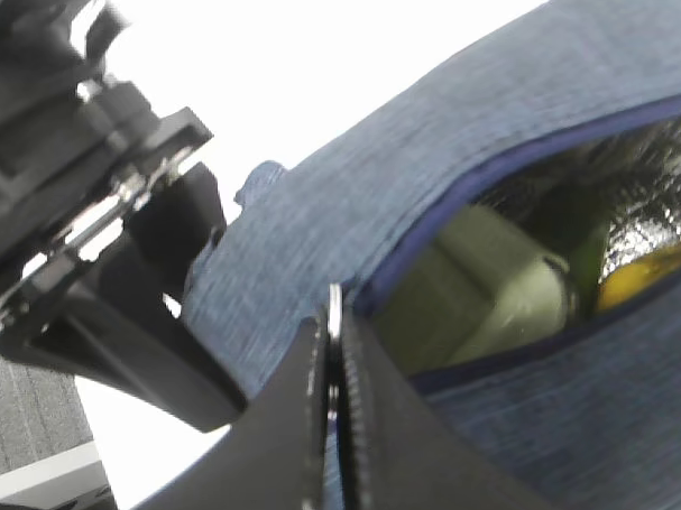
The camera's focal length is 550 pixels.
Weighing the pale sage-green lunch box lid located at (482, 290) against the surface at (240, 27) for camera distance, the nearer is the pale sage-green lunch box lid located at (482, 290).
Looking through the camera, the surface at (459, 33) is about 40 cm away.
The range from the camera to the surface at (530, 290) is 22 cm.
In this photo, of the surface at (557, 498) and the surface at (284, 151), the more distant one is the surface at (284, 151).
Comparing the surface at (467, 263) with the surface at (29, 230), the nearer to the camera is the surface at (29, 230).
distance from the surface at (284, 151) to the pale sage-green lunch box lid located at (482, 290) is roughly 22 cm
